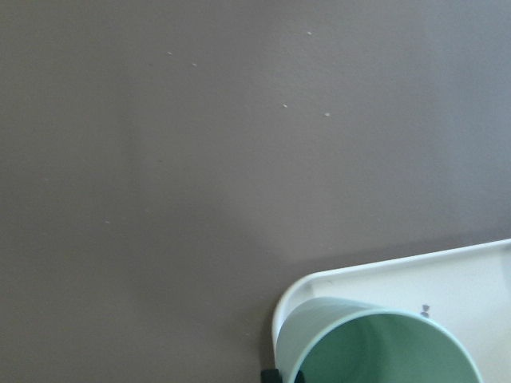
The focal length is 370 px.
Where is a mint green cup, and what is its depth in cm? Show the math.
Location: (378, 355)
Edges: (277, 340), (457, 340)
Size in pixels = 457 - 277 = 180 px
True size ≈ 9.6 cm
Depth = focal length × true size / size in pixels = 370 × 9.6 / 180 = 19.7 cm
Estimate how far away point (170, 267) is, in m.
0.221
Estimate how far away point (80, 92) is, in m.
0.220
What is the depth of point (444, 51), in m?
0.284
